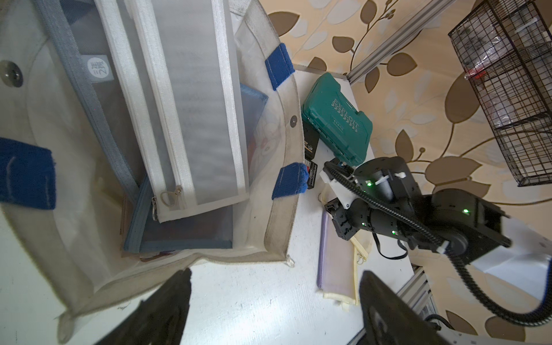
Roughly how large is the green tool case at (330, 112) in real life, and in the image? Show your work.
Actual span ≈ 24.2 cm
Edges: (311, 90), (366, 153)
Span in pixels = √((366 − 311)² + (153 − 90)²) = 84 px
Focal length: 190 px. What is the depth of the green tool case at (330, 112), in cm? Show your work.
Distance = focal length × actual span ÷ span in pixels = 190 × 24.2 ÷ 84 = 54.7 cm
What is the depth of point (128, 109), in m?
0.182
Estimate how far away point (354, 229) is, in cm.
40.1
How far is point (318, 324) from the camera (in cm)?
41.8
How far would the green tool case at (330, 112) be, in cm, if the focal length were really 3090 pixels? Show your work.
Distance = focal length × actual span ÷ span in pixels = 3090 × 24.2 ÷ 84 = 890.2 cm
